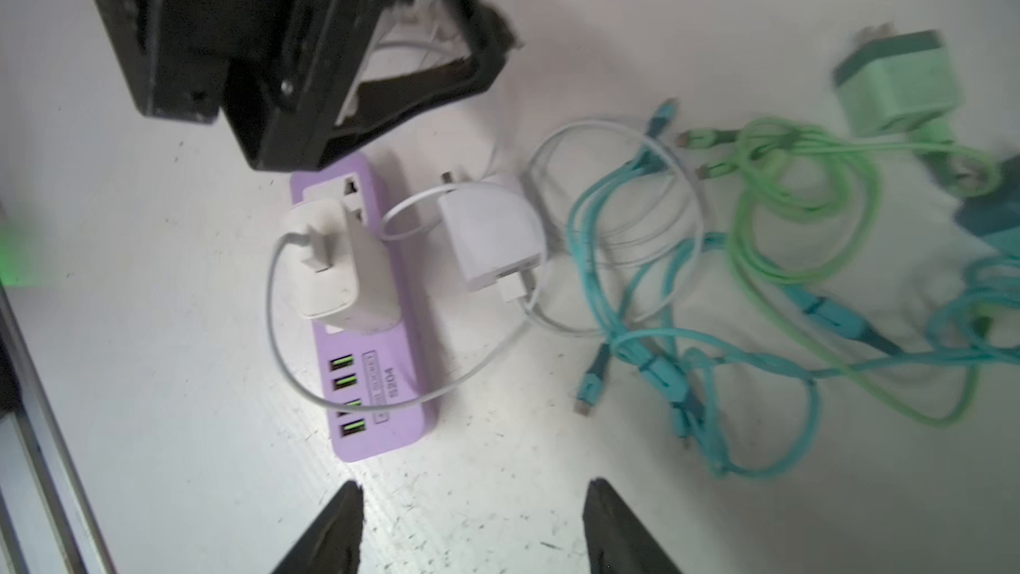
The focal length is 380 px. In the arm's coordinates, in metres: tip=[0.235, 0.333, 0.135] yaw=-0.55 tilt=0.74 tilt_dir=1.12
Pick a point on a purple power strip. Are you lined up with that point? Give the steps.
Purple power strip: pixel (397, 352)
Spot straight below the gripper: (490, 438)
Offset right in the picture ≈ -0.047 m
Offset up in the picture ≈ 0.043 m
Picture right, in the arm's axes = (cos(yaw), sin(yaw)) = (cos(-0.55), sin(-0.55)) = (0.853, -0.523)
Picture up, in the arm's axes = (-sin(yaw), cos(yaw)) = (0.523, 0.853)
Move = offset right · picture right + offset up · picture up = -0.047 · (0.853, -0.523) + 0.043 · (0.523, 0.853) = (-0.018, 0.061) m
Goal = tip + move = (0.235, 0.333) + (-0.018, 0.061) = (0.217, 0.394) m
Length of the move = √((-0.018)² + 0.061²) = 0.064 m
Lined up (within 0.02 m)? 0.064 ≥ 0.02, so no
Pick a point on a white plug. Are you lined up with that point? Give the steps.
White plug: pixel (334, 264)
Spot straight below the gripper: (490, 438)
Offset right in the picture ≈ -0.056 m
Offset up in the picture ≈ 0.069 m
Picture right, in the arm's axes = (cos(yaw), sin(yaw)) = (cos(-0.55), sin(-0.55)) = (0.853, -0.523)
Picture up, in the arm's axes = (-sin(yaw), cos(yaw)) = (0.523, 0.853)
Move = offset right · picture right + offset up · picture up = -0.056 · (0.853, -0.523) + 0.069 · (0.523, 0.853) = (-0.012, 0.088) m
Goal = tip + move = (0.235, 0.333) + (-0.012, 0.088) = (0.223, 0.421) m
Length of the move = √((-0.012)² + 0.088²) = 0.089 m
Lined up (within 0.02 m)? 0.089 ≥ 0.02, so no
